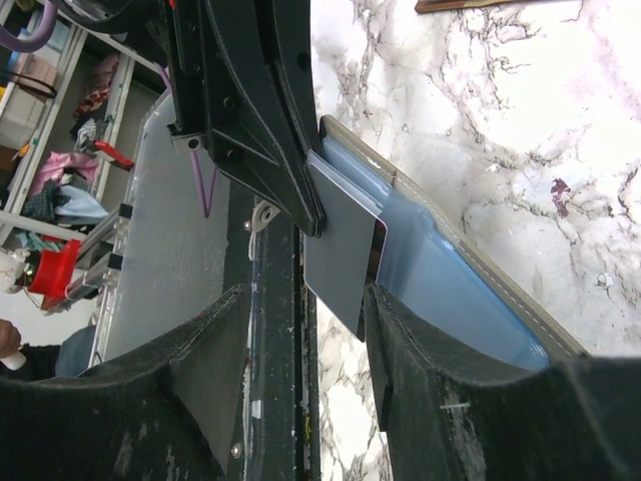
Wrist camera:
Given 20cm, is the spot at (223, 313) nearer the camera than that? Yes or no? Yes
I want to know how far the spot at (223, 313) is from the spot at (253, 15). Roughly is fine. 13cm
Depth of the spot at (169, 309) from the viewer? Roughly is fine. 56cm
